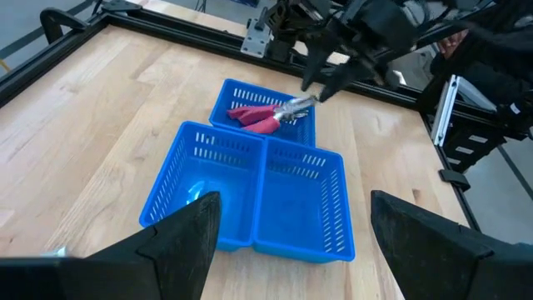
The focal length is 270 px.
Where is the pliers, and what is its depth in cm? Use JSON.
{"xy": [260, 117], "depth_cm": 41.9}
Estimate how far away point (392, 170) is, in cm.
47.4
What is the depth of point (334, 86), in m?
0.37
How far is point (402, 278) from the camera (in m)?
0.09
